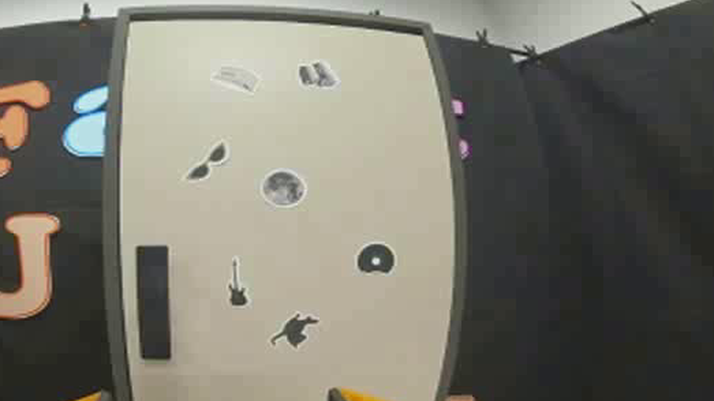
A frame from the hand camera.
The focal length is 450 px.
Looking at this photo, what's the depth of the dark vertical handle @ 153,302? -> approximately 39.8 centimetres
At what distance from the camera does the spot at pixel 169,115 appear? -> approximately 44.6 centimetres
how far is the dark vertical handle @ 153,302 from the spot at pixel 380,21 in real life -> approximately 51.1 centimetres
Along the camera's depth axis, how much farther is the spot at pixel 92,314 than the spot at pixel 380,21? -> approximately 30.2 centimetres
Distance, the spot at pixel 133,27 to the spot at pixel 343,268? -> approximately 42.0 centimetres
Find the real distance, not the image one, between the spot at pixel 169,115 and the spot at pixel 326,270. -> approximately 26.7 centimetres
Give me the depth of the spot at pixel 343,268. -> approximately 48.8 centimetres
